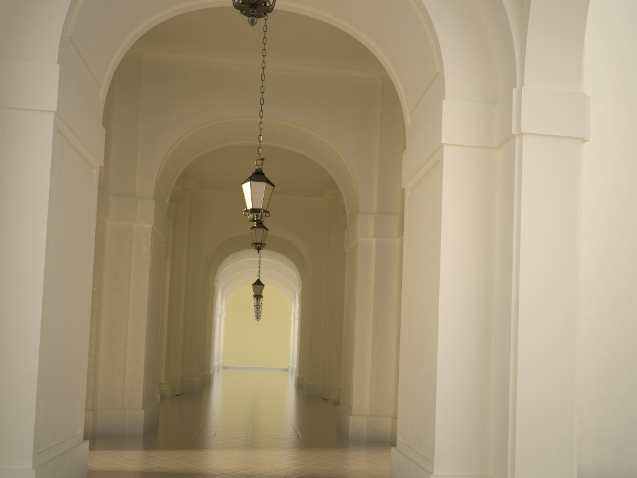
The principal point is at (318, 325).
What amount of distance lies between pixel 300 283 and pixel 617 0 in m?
17.2

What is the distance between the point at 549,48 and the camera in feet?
16.3

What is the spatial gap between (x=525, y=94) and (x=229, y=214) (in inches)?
551

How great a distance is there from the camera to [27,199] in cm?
482

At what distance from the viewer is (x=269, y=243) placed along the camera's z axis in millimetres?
22592

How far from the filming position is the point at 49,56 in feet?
16.0

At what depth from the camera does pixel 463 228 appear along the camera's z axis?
525 centimetres

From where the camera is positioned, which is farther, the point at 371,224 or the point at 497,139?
the point at 371,224

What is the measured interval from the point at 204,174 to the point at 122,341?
846cm

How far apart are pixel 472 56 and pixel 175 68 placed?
19.9 feet

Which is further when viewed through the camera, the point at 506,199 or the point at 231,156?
the point at 231,156

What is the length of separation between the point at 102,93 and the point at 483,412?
540 centimetres

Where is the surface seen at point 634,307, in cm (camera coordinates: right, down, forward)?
(402, -23, 692)

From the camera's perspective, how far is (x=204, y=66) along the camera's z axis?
955 centimetres

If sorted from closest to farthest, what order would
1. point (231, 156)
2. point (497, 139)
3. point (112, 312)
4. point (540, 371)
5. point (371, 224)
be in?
point (540, 371) → point (497, 139) → point (112, 312) → point (371, 224) → point (231, 156)

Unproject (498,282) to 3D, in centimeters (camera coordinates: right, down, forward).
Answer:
(171, -41, 518)

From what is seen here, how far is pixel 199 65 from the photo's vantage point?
9542 millimetres

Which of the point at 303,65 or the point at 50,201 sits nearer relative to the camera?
the point at 50,201

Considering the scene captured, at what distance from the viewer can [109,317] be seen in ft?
29.9

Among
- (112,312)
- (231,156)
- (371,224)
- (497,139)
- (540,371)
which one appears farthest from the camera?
(231,156)

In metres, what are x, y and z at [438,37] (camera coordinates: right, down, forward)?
(1.16, -2.81, 5.30)

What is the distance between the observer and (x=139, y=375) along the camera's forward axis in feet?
30.2

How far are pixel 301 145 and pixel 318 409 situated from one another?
679cm
